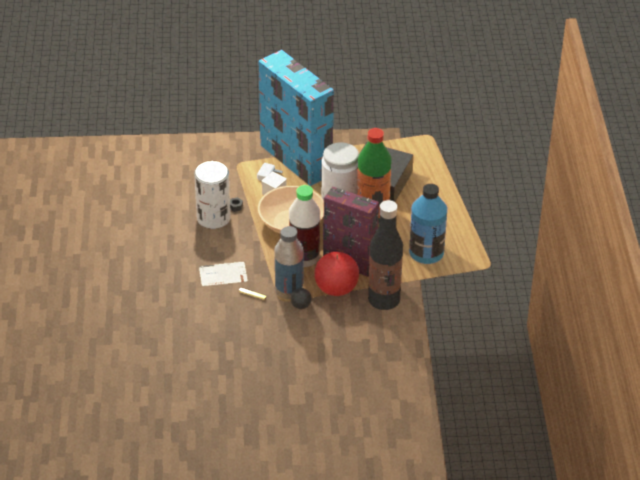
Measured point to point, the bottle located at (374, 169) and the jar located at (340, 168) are 0.07m apart.
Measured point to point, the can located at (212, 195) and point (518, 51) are 1.76m apart.
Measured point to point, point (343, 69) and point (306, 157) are 1.38m apart.
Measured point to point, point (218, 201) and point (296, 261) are 0.24m apart.
